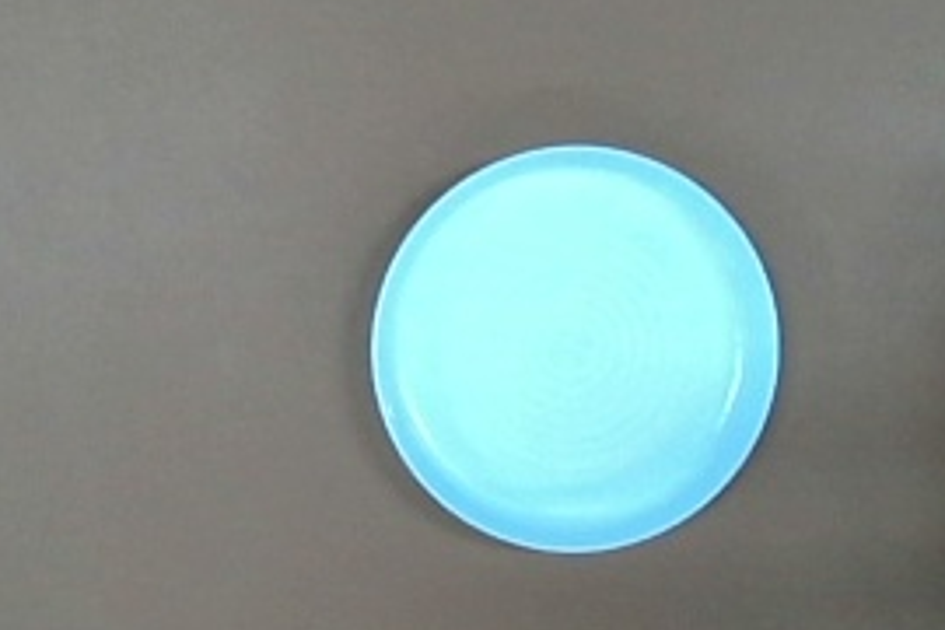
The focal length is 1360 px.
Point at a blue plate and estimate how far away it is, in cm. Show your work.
Pixel: (579, 344)
Edge pixels: (369, 348), (782, 348)
Apparent span = 782 − 369 = 413 px
Actual span ≈ 18.9 cm
Distance = focal length × actual span / apparent span = 1360 × 18.9 / 413 = 62.2 cm
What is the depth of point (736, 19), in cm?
63.1
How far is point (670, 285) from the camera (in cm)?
63.2
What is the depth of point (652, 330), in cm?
63.3
